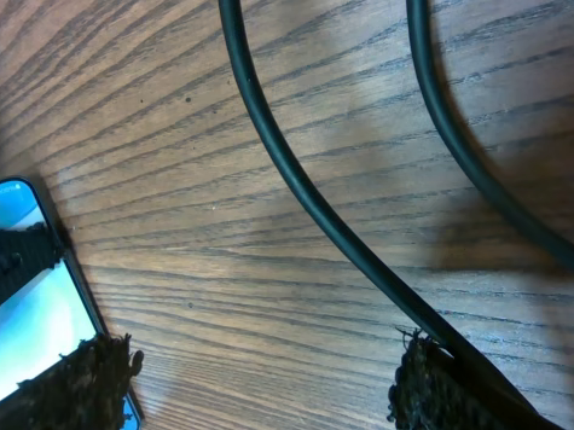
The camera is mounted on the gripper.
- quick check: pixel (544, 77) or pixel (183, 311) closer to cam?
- pixel (544, 77)
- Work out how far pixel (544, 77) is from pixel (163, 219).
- 13.4 centimeters
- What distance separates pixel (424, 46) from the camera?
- 9.4 centimeters
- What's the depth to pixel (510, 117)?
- 9.5 centimeters
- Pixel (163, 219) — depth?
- 16.1 centimeters
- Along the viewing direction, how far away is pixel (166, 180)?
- 15.3 centimeters
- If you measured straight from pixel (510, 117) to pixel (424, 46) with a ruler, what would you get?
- 2.6 centimeters
